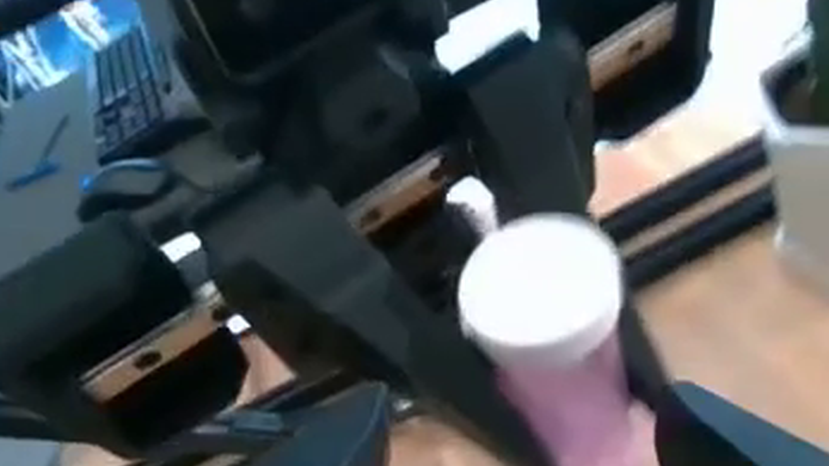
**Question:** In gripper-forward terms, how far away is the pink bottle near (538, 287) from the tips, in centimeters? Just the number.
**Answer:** 2.6

